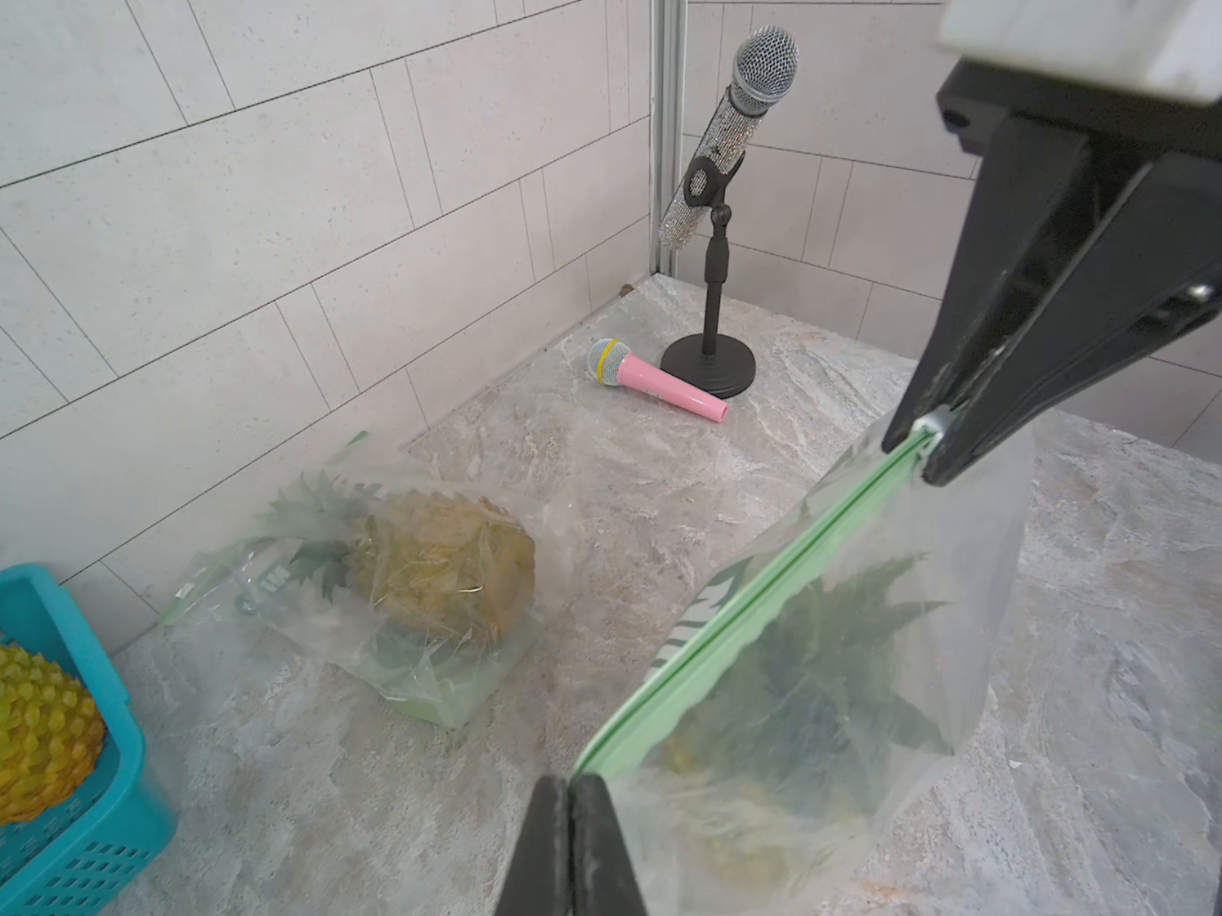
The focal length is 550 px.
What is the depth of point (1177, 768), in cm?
35.7
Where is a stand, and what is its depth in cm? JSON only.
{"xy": [705, 359], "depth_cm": 65.9}
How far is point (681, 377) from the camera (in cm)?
64.3
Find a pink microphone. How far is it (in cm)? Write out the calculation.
Position in the image: (618, 366)
Opposite edges: (590, 350), (716, 422)
Apparent size = √((716 − 590)² + (422 − 350)²) = 145 px
Real size ≈ 16.7 cm
Distance = focal length × real size ÷ apparent size = 550 × 16.7 ÷ 145 = 63.3 cm
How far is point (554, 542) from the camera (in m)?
0.52
